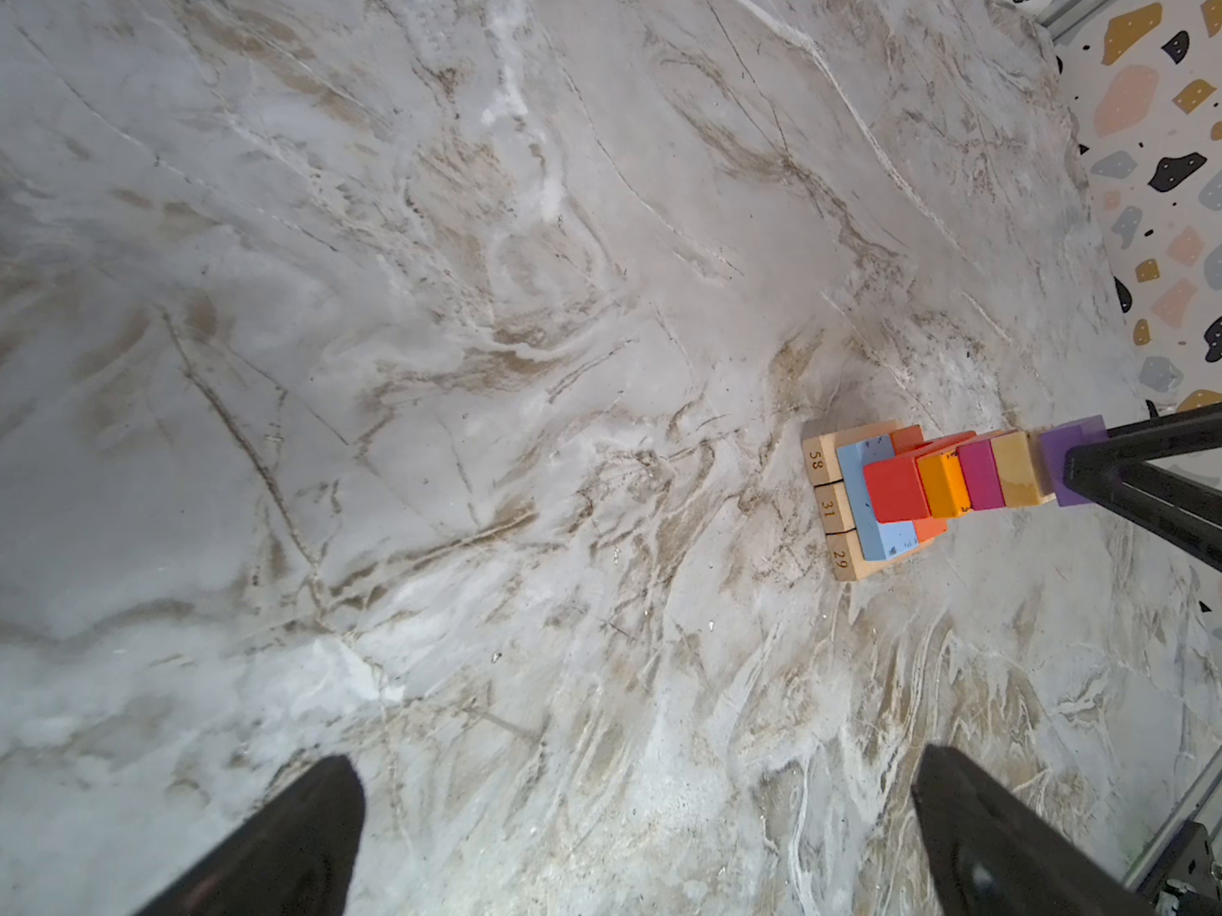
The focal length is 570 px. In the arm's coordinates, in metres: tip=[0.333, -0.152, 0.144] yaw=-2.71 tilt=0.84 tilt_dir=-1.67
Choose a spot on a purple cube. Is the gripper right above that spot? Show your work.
Purple cube: pixel (1052, 455)
Going straight down, the gripper lands at: (456, 693)
Offset right in the picture ≈ 0.207 m
Offset up in the picture ≈ 0.084 m
Picture right, in the arm's axes = (cos(yaw), sin(yaw)) = (cos(-2.71), sin(-2.71)) = (-0.908, -0.418)
Picture up, in the arm's axes = (-sin(yaw), cos(yaw)) = (0.418, -0.908)
Move = offset right × picture right + offset up × picture up = 0.207 × (-0.908, -0.418) + 0.084 × (0.418, -0.908) = (-0.153, -0.163) m
Target = tip + move = (0.333, -0.152) + (-0.153, -0.163) = (0.180, -0.315) m
Length of the move = √((-0.153)² + (-0.163)²) = 0.224 m
Lined up (within 0.02 m)? 0.224 ≥ 0.02, so no
